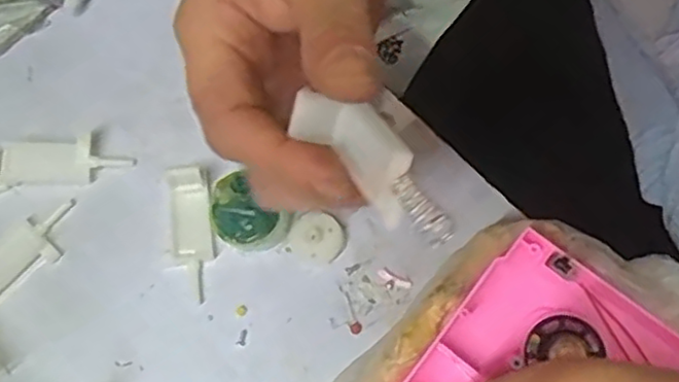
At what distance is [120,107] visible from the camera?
1.097 ft

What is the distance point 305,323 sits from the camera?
0.961 ft

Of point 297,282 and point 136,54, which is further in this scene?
point 136,54

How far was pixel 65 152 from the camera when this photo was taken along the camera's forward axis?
0.319 meters

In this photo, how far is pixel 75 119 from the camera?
332mm

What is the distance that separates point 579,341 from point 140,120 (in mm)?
219

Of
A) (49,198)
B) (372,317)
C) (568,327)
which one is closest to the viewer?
(568,327)

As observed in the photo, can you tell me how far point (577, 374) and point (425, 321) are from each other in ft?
0.266

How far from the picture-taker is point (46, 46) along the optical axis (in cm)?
34.6

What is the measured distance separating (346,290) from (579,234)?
10.0 cm

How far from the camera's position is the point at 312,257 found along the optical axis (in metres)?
0.298

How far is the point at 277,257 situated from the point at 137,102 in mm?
106

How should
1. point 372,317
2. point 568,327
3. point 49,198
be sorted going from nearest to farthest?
point 568,327, point 372,317, point 49,198

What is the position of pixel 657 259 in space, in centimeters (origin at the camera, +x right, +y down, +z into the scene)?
(12.4, 2.7, 26.3)

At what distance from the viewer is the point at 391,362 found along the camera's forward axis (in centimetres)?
24.4

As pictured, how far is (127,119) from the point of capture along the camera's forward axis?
0.332m

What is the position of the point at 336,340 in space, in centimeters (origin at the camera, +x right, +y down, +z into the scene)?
(-0.1, 6.3, 28.9)

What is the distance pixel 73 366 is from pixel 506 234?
189 mm

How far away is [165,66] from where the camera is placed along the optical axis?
34.0cm

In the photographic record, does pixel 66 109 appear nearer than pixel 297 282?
No

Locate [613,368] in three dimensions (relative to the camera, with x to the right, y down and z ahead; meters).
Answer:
(0.069, 0.045, 0.171)

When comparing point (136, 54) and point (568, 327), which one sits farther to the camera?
point (136, 54)

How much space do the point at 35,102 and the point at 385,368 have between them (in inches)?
8.43
